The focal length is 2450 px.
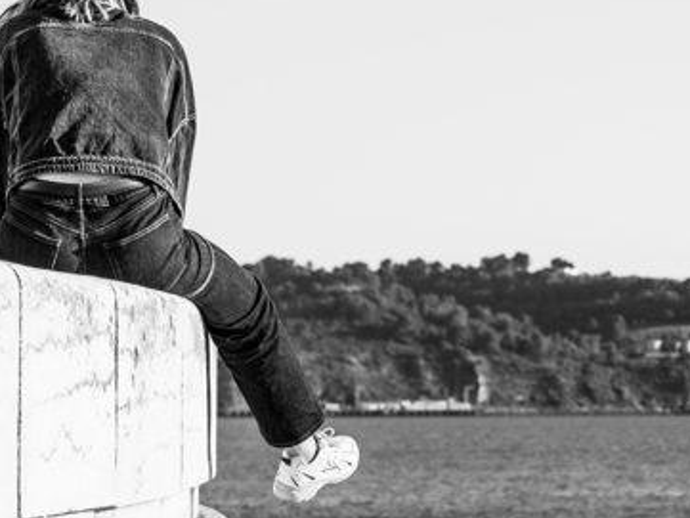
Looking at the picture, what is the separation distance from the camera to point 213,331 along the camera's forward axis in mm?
6044

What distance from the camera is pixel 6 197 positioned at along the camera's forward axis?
574cm

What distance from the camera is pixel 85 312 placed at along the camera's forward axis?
487 centimetres

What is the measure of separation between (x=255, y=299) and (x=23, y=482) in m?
1.63

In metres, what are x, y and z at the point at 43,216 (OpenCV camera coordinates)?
(-0.68, -0.10, 5.58)

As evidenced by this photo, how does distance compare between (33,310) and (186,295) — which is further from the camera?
(186,295)

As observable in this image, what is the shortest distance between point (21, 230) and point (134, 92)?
0.41m

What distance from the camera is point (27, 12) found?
5.79 m

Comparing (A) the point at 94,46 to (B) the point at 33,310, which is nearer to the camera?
(B) the point at 33,310

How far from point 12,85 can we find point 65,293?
3.70 feet

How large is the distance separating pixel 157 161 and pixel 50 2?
18.5 inches

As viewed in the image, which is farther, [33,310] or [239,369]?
[239,369]

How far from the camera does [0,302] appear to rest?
172 inches

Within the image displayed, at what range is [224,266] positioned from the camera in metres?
5.95

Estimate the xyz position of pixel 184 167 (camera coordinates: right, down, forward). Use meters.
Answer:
(-0.39, -0.22, 5.95)

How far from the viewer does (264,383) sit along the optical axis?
20.4 ft

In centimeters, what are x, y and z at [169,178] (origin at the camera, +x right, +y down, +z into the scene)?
(-41, -19, 570)

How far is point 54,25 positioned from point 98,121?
0.27 meters

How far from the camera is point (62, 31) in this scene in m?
5.67

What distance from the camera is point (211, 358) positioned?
20.0 ft

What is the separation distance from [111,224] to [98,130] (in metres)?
0.22
